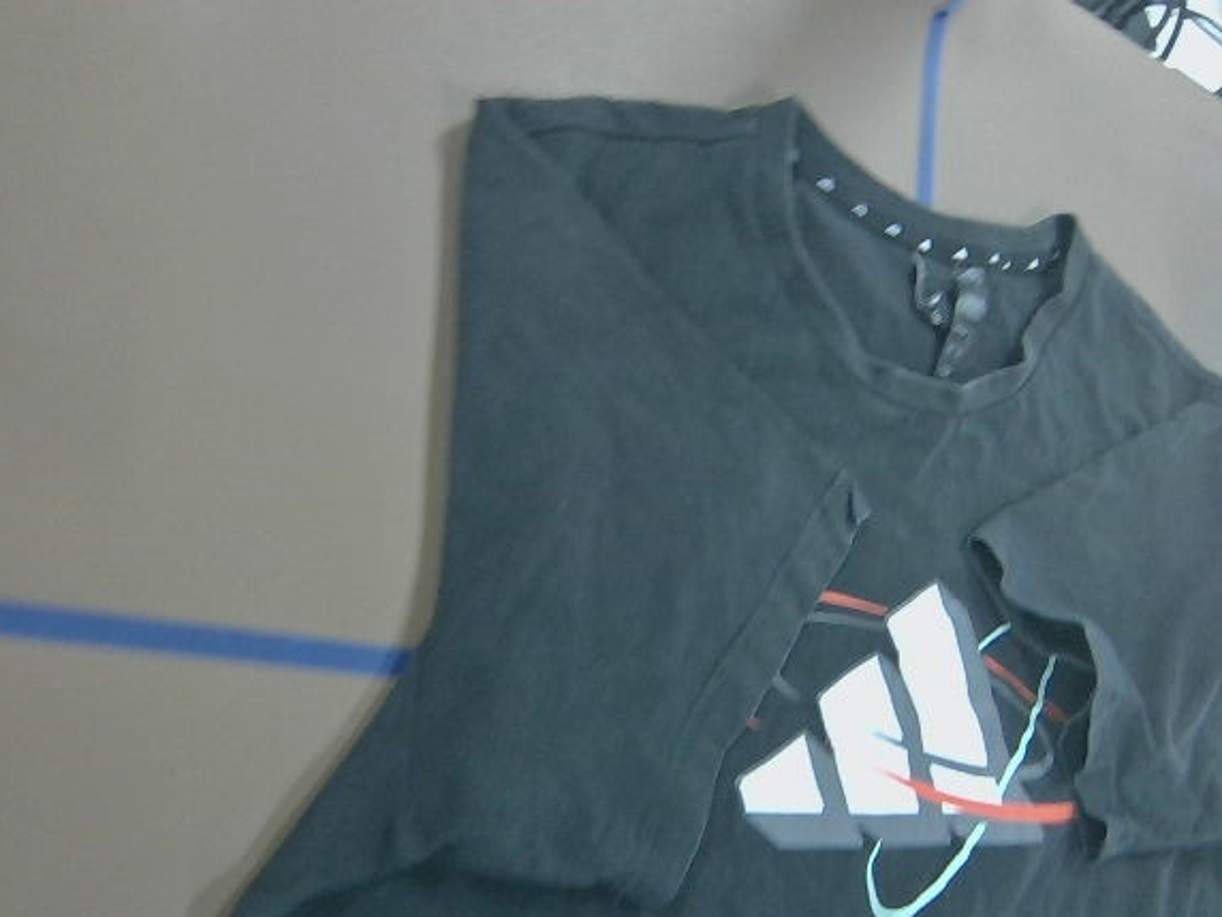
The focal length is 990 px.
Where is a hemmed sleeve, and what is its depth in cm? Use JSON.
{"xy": [1122, 550], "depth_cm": 51.0}
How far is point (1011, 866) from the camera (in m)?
0.445
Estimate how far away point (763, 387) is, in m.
0.406
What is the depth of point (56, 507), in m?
0.280
